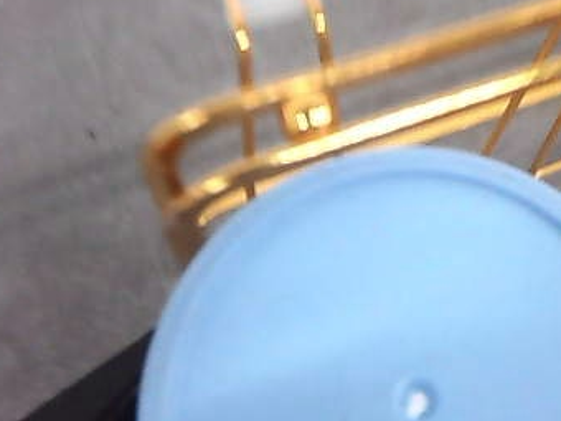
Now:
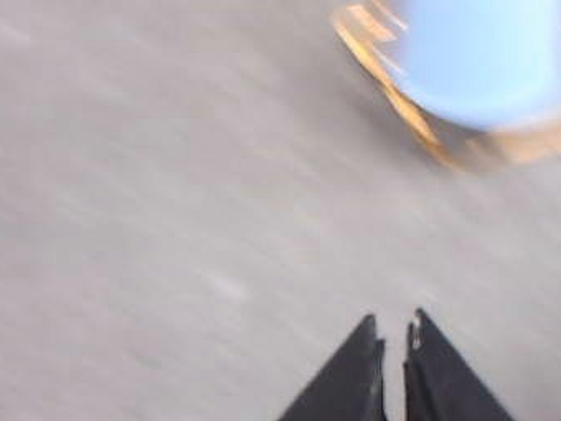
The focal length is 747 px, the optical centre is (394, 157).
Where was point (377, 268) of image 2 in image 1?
out of view
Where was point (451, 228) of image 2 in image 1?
out of view
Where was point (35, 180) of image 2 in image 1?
out of view
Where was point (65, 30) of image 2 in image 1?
out of view
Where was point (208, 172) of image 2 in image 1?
out of view
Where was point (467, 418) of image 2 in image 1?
on the gripper
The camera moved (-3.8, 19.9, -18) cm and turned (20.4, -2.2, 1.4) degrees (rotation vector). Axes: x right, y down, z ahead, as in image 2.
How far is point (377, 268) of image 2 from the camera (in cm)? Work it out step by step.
Match in image 1: out of view, so can't triangulate
Depth by eye ~ 31.6 cm
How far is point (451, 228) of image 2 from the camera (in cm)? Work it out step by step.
Match in image 1: out of view, so can't triangulate
Depth by eye ~ 33.4 cm
